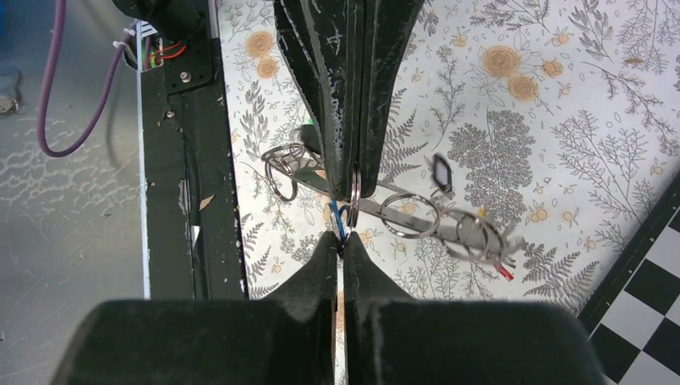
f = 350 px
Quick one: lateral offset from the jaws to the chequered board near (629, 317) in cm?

Right: 25.1 centimetres

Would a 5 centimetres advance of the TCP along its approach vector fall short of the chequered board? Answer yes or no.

No

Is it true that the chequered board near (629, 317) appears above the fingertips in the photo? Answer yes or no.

No

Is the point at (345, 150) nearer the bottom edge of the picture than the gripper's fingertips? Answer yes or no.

No

